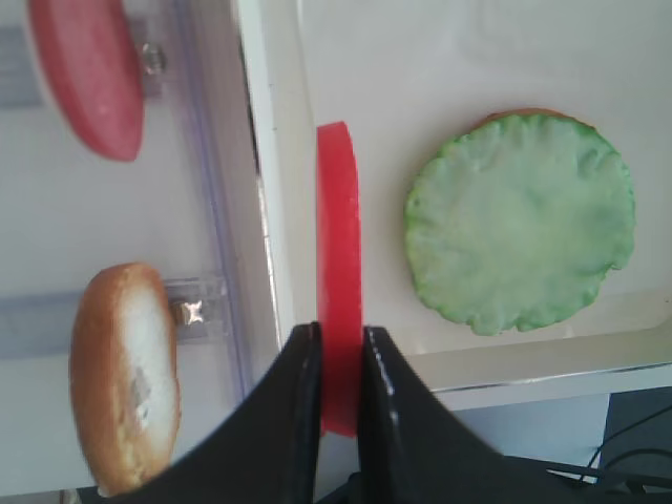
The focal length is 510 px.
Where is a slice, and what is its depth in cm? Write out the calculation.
Location: (519, 215)
Edge pixels: (405, 240), (633, 202)
Span in the image = sqrt((633 - 405)^2 + (240 - 202)^2) = 231 px
Actual span: about 11.4 cm
Distance = focal length * actual span / span in the image = 510 * 11.4 / 231 = 25.2 cm
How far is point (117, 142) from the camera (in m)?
0.182
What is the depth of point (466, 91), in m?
0.252
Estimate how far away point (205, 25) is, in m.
0.229
